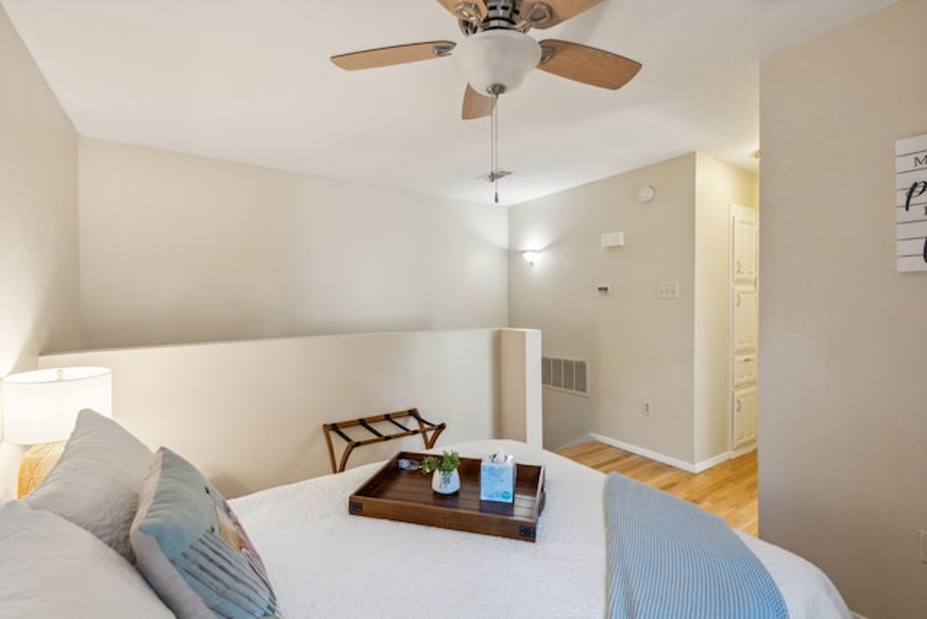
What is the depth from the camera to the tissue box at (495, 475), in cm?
145.9
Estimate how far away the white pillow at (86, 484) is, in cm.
89.4
